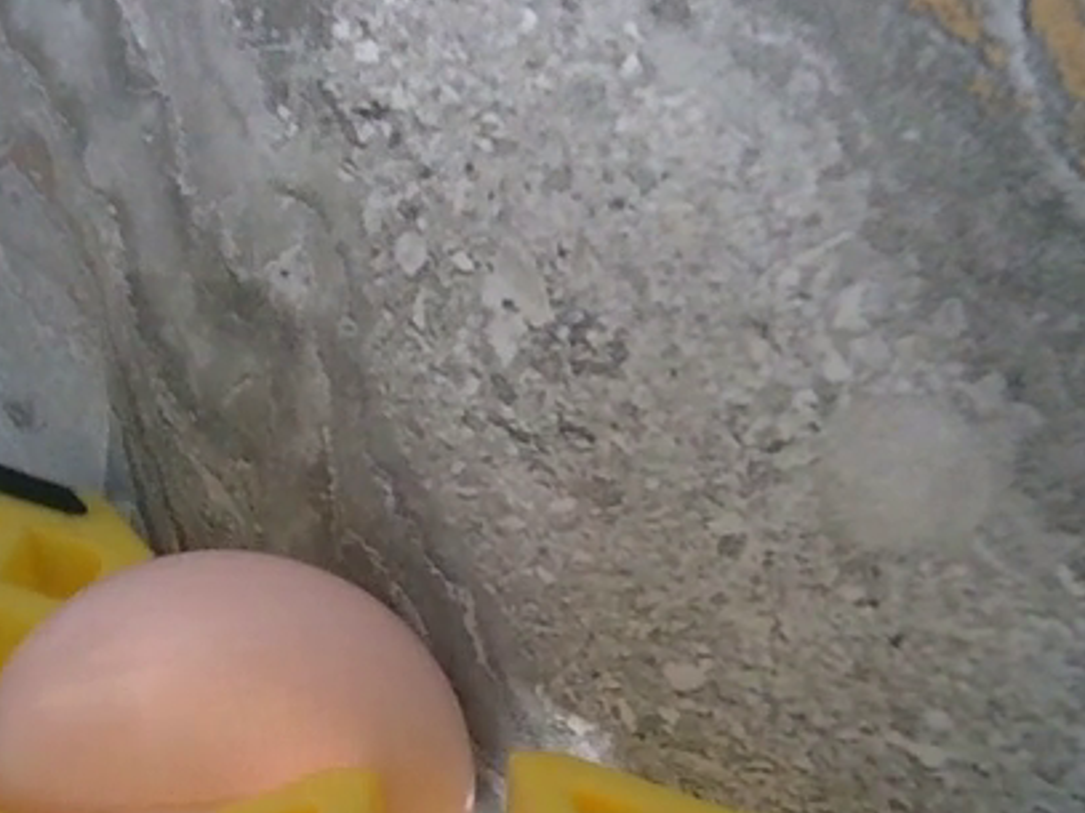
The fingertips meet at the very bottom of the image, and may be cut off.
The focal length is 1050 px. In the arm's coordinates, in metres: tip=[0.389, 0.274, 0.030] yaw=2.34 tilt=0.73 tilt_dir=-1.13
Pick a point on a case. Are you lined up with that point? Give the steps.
Case: pixel (203, 705)
Where the gripper would land if it went straight down: (444, 805)
Gap right in the image ~ -0.014 m
Gap up in the image ~ 0.011 m
Image right, in the arm's axes = (cos(yaw), sin(yaw)) = (cos(2.34), sin(2.34)) = (-0.696, 0.718)
Image up, in the arm's axes = (-sin(yaw), cos(yaw)) = (-0.718, -0.696)
Move = gap right * image right + gap up * image up = -0.014 * (-0.696, 0.718) + 0.011 * (-0.718, -0.696) = (0.002, -0.018) m
New position = tip + move = (0.389, 0.274) + (0.002, -0.018) = (0.391, 0.256) m
Length of the move = sqrt(0.002**2 + (-0.018)**2) = 0.018 m
Lined up (within 0.02 m)? 0.018 < 0.02, so yes
